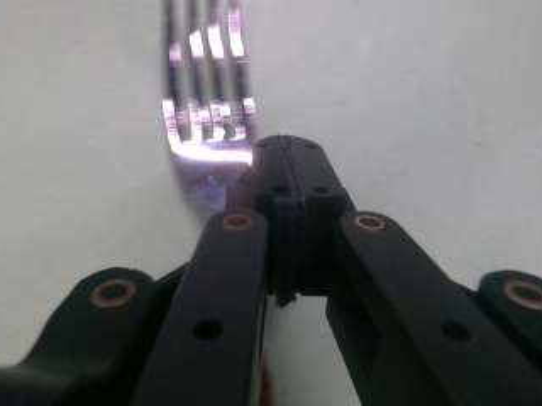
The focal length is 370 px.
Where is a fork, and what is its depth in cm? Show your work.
Pixel: (209, 102)
Edges: (163, 109), (254, 109)
Span in pixels = 254 - 163 = 91 px
Real span ≈ 2.6 cm
Distance from the camera = focal length × real span / span in pixels = 370 × 2.6 / 91 = 10.6 cm
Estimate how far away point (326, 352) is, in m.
0.108
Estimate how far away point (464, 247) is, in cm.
12.0
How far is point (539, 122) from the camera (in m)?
0.130
